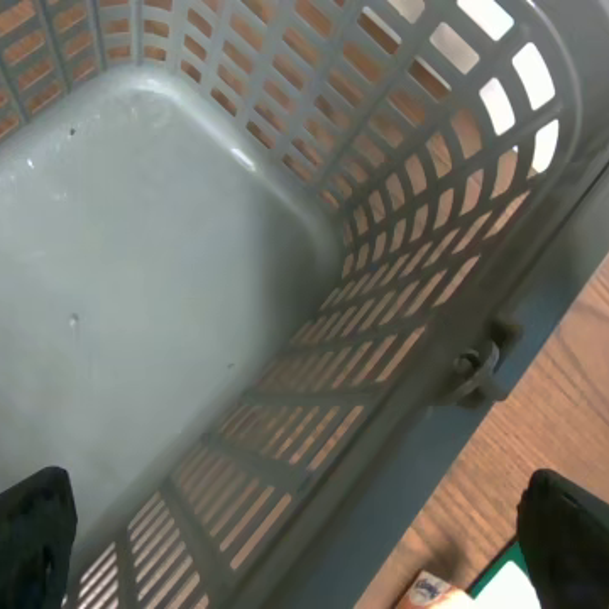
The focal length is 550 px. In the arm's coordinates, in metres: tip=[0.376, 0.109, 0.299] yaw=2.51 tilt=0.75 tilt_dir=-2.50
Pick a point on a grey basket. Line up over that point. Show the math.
Grey basket: at (87, 305)
Spot straight below the gripper: (176, 461)
Gap right in the picture ≈ -0.065 m
Gap up in the picture ≈ 0.099 m
Picture right, in the arm's axes = (cos(yaw), sin(yaw)) = (cos(2.51), sin(2.51)) = (-0.807, 0.590)
Picture up, in the arm's axes = (-sin(yaw), cos(yaw)) = (-0.590, -0.807)
Move = gap right · picture right + gap up · picture up = -0.065 · (-0.807, 0.590) + 0.099 · (-0.590, -0.807) = (-0.006, -0.118) m
Goal = tip + move = (0.376, 0.109) + (-0.006, -0.118) = (0.370, -0.009) m
Length of the move = √((-0.006)² + (-0.118)²) = 0.118 m
Lined up before moving (within 0.02 m)? 0.118 ≥ 0.02, so no
